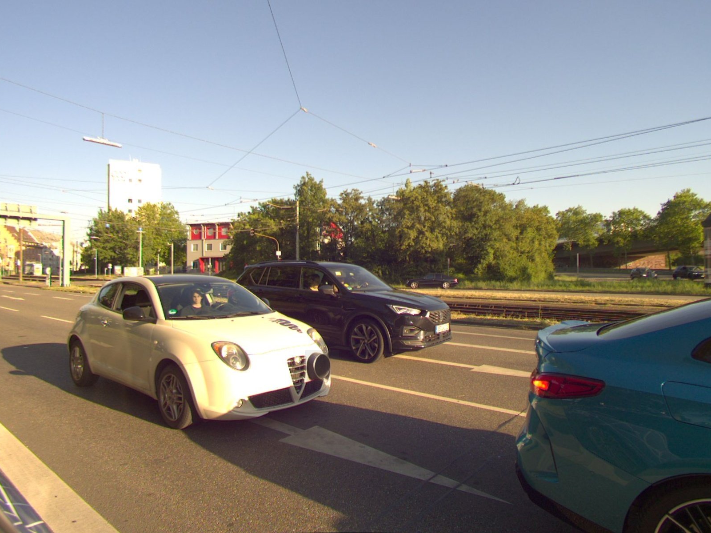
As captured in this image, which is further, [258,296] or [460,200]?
[460,200]

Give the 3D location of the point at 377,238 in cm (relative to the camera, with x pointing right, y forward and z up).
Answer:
(320, 6265, 381)

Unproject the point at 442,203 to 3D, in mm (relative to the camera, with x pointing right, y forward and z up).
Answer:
(9743, 49444, 6807)

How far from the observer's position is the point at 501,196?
49173mm

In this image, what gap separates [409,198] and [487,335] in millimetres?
37639

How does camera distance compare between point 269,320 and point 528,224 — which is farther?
point 528,224

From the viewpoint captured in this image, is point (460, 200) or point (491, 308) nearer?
point (491, 308)

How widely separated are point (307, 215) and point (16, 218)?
34.4 m

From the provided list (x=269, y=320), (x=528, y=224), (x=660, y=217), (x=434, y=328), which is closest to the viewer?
(x=269, y=320)

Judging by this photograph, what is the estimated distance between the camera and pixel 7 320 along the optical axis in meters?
14.1

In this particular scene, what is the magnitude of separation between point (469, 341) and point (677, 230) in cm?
8318

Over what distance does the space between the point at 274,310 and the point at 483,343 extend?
5.22m

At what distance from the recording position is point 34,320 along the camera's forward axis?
1404cm

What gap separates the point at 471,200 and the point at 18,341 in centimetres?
4643

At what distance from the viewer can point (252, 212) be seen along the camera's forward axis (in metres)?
65.0

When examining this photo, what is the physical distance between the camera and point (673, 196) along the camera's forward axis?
75.5m

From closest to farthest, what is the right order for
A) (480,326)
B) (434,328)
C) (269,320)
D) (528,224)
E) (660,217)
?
(269,320), (434,328), (480,326), (528,224), (660,217)

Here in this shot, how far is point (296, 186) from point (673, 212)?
60842 mm

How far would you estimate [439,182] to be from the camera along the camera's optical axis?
47.7m

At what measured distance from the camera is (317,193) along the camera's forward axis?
61165 millimetres

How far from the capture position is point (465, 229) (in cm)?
4942

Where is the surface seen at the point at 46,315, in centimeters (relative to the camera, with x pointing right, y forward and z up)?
(-1096, 1560, -168)

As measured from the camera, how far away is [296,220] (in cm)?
6129
